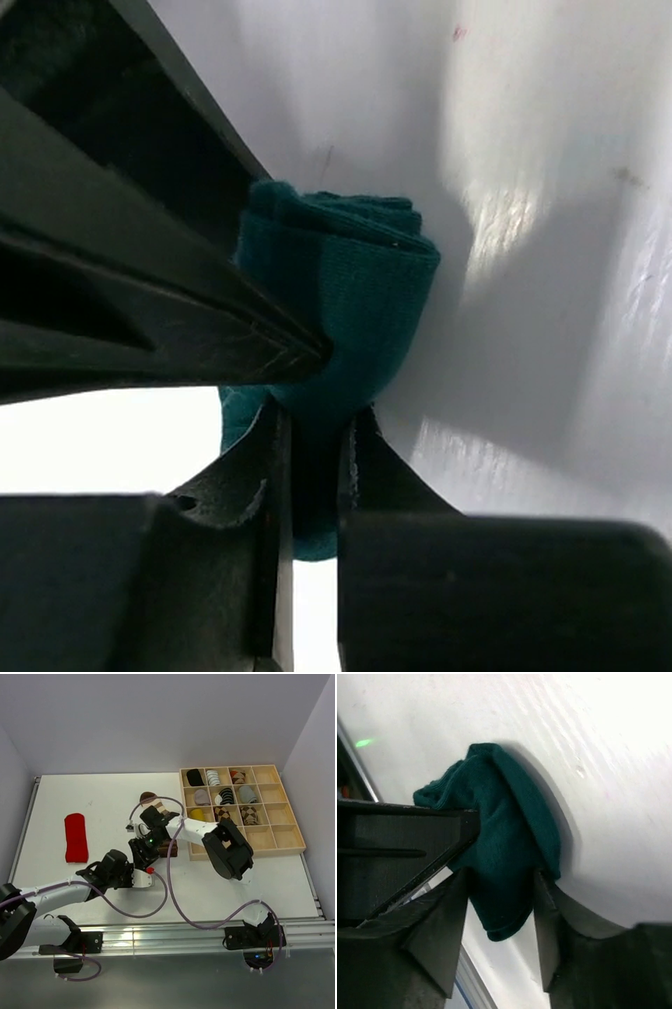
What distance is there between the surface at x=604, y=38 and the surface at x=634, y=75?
0.4 inches
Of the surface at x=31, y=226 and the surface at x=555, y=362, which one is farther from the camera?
The surface at x=555, y=362
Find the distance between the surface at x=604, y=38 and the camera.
4.3 inches
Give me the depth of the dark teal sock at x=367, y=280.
4.5 inches
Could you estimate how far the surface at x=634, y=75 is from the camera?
4.2 inches
